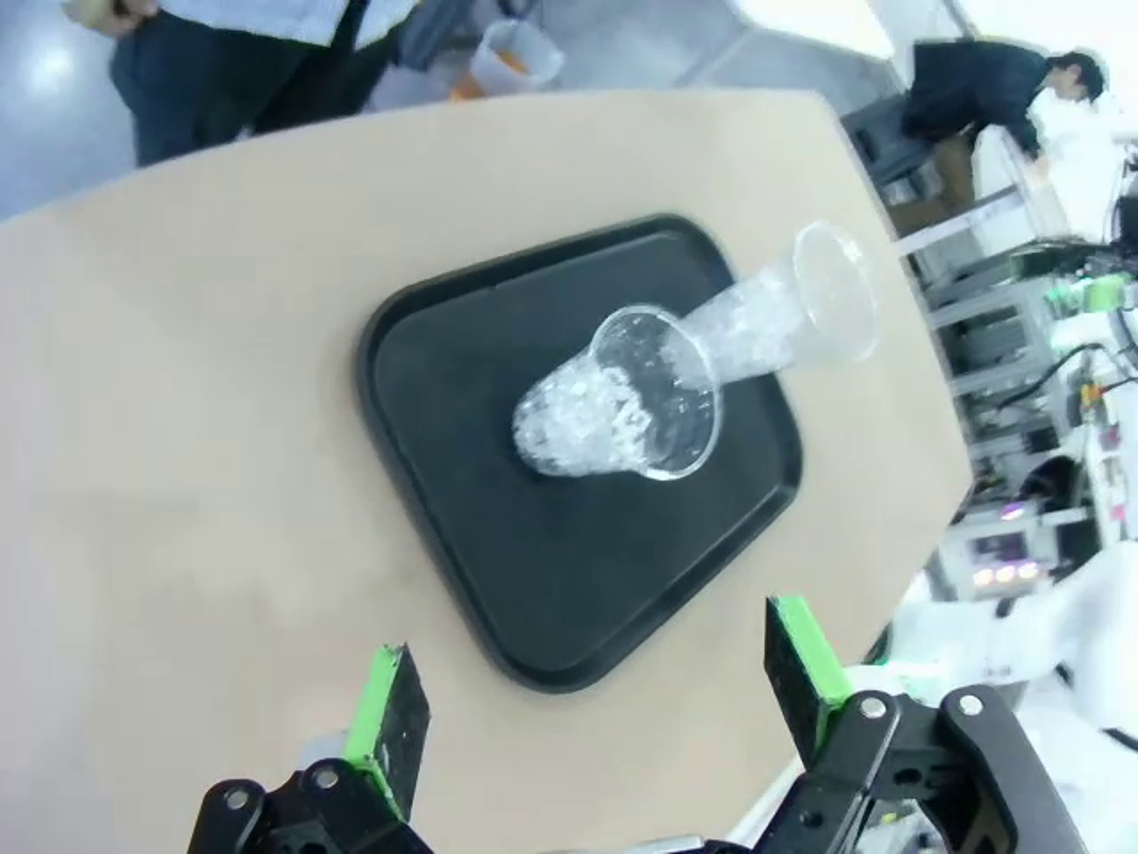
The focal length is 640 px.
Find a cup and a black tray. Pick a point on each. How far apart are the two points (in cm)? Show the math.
Cup: at (598, 390), depth ~ 31.5 cm
Black tray: at (566, 570), depth ~ 41.0 cm
Difference in the image plane ~ 10.7 cm
Depth difference = 41.0 - 31.5 = 9.5 cm
Distance = sqrt(difference in the image plane**2 + depth difference**2) = sqrt(10.7**2 + 9.5**2) = 14.3 cm
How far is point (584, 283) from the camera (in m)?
0.450
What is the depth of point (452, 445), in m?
0.377
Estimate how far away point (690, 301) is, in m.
0.509
